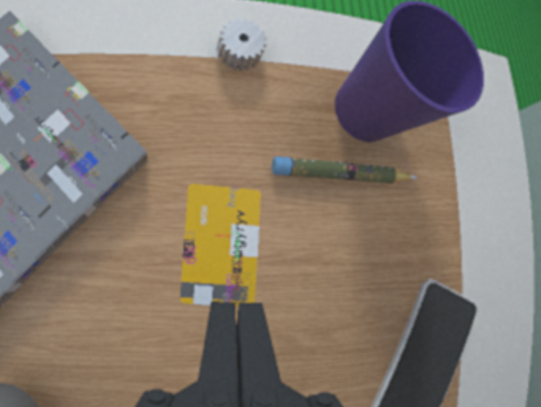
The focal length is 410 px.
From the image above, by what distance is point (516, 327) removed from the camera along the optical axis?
0.361 m

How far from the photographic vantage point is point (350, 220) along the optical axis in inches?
12.81

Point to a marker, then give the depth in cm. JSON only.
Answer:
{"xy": [337, 170], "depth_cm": 31.4}

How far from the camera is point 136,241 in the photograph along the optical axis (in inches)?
11.02

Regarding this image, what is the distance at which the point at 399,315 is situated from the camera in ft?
1.068

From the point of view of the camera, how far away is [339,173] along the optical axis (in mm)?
315

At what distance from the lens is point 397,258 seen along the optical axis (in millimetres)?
332

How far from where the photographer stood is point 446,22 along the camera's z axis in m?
0.256

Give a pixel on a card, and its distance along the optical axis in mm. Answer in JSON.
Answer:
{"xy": [220, 244], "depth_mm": 295}

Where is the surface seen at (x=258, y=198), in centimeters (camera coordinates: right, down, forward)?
(-0.9, -0.4, 30.7)

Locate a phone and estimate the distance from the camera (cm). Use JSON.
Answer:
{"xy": [421, 368], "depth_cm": 31.6}

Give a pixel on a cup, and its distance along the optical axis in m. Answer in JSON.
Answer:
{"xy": [423, 60], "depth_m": 0.295}

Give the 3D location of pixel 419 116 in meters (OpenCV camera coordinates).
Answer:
(0.097, -0.055, 0.253)

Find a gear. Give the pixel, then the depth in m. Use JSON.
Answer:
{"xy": [239, 51], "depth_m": 0.298}

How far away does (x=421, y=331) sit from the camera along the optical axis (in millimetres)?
320
